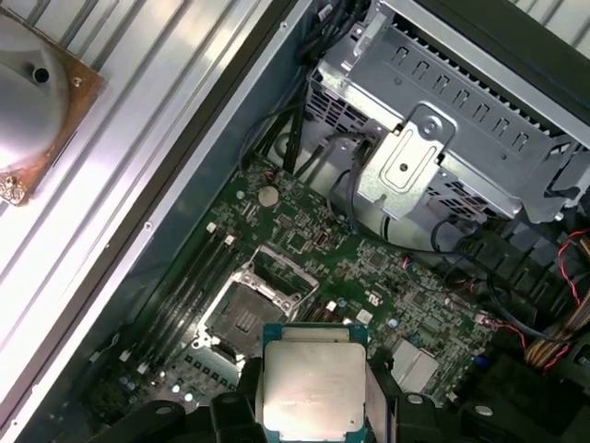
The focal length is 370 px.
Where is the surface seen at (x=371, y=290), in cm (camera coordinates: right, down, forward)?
(7.6, 6.3, 36.3)

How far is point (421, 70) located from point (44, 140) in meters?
0.35

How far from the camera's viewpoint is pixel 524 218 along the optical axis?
278 millimetres

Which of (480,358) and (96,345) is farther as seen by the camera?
(480,358)

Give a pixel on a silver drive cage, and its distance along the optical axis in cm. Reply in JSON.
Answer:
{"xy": [442, 157], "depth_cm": 28.3}

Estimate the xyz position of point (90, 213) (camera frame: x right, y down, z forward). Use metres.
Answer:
(-0.211, -0.013, 0.377)

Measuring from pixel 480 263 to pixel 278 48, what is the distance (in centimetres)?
22.3

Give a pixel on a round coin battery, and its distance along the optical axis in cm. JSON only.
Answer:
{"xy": [268, 194], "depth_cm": 35.2}

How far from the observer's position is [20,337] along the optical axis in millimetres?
378

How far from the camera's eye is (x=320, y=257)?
0.36 m

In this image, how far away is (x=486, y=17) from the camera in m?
0.21

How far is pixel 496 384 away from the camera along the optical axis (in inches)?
12.60

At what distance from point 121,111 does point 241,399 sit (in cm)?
35.8

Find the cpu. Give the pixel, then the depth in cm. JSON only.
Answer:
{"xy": [312, 389], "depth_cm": 15.1}

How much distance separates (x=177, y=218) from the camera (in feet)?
0.91

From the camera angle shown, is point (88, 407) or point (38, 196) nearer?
point (88, 407)

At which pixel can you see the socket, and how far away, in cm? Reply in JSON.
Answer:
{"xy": [247, 309], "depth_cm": 35.8}

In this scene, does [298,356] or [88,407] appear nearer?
[298,356]

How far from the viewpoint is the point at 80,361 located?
0.29m

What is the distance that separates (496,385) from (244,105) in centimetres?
31.5

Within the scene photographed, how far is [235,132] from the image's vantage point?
0.886 ft
